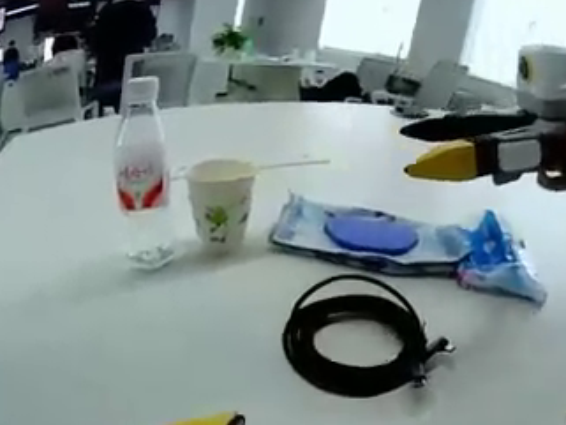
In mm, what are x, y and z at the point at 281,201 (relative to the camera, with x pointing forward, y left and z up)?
(510, 3, 14)

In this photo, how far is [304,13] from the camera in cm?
477.4

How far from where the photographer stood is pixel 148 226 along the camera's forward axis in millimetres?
343

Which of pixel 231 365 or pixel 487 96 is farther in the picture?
pixel 487 96

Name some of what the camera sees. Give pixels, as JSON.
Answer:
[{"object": "water bottle", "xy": [141, 170]}]

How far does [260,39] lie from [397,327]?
21.346 feet

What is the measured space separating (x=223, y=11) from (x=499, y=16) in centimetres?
425.1

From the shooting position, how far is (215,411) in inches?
8.58

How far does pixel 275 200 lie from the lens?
20.34 inches

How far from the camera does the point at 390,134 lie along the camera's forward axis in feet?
3.065

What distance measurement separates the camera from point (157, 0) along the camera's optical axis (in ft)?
17.267

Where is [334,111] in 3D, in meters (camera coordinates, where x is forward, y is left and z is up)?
(1.149, -0.149, 0.319)

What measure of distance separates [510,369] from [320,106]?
3.519 feet

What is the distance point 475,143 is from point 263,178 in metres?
0.390

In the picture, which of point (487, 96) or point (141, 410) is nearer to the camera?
point (141, 410)

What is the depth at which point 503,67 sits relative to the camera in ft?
7.436

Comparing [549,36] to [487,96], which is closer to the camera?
[549,36]

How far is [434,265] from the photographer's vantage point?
0.356 metres
